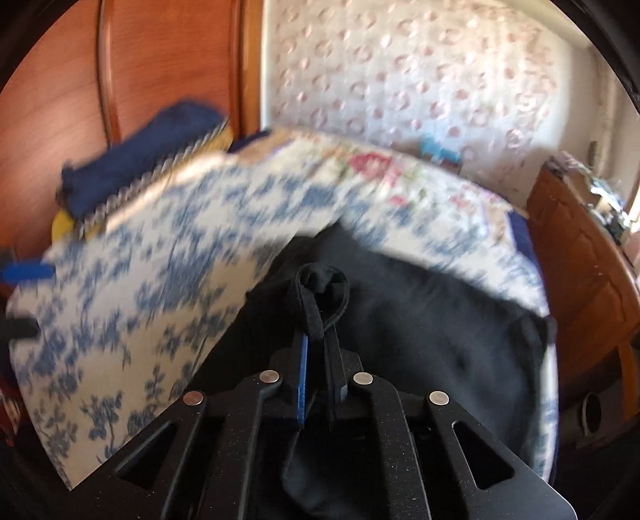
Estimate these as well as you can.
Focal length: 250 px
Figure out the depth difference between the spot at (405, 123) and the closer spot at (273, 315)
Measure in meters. 1.399
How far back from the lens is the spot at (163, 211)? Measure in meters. 0.285
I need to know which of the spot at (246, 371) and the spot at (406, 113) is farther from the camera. spot at (406, 113)
